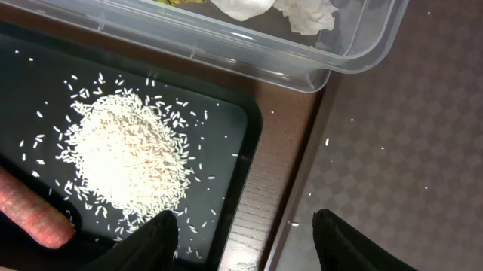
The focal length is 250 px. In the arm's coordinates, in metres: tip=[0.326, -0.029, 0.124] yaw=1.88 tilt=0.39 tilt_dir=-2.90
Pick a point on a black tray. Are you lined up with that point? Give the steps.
Black tray: at (32, 77)
Going straight down, the gripper lands at: (238, 162)
Offset right in the picture ~ -0.188 m
Offset up in the picture ~ 0.077 m
Picture right, in the arm's axes = (cos(yaw), sin(yaw)) = (cos(1.88), sin(1.88)) = (-0.304, 0.953)
Picture up, in the arm's axes = (-sin(yaw), cos(yaw)) = (-0.953, -0.304)
Move = offset right * picture right + offset up * picture up = -0.188 * (-0.304, 0.953) + 0.077 * (-0.953, -0.304) = (-0.016, -0.203) m
Goal = tip + move = (0.326, -0.029) + (-0.016, -0.203) = (0.310, -0.232) m
Distance to move = sqrt((-0.016)**2 + (-0.203)**2) = 0.204 m
Lined up (within 0.02 m)? 0.204 >= 0.02, so no
